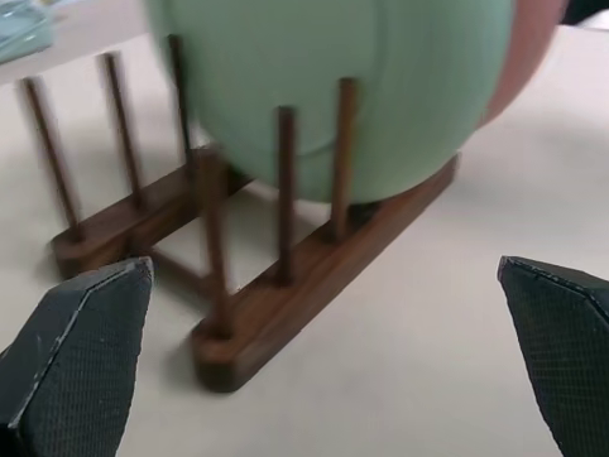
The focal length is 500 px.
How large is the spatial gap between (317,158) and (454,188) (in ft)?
0.378

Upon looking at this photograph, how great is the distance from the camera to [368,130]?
0.681ft

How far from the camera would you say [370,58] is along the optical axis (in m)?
0.190

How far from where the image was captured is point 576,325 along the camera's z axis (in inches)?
3.08

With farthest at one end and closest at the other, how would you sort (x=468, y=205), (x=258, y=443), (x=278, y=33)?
(x=468, y=205) > (x=278, y=33) > (x=258, y=443)

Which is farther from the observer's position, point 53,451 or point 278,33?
point 278,33

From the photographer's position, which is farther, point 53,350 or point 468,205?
point 468,205

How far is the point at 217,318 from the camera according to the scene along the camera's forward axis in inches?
7.21

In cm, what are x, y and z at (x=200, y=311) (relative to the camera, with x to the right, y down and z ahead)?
(-4.7, 3.7, 22.2)

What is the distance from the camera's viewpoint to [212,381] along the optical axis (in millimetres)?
185

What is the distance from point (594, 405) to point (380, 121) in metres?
0.147

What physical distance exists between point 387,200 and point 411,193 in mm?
17

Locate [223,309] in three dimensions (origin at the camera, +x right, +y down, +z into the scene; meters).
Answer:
(-0.030, 0.030, 0.182)

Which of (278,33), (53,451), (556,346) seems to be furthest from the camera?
(278,33)

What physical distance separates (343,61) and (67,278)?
0.161 metres

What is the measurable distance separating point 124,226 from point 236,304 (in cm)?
8.2

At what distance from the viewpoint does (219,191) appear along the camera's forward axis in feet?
0.517

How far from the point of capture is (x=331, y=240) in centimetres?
23.9

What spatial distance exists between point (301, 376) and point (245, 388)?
0.022 metres

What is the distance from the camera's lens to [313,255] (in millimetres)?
230

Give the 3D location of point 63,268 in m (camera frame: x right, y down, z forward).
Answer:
(-0.114, 0.019, 0.230)

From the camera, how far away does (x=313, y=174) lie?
9.43 inches
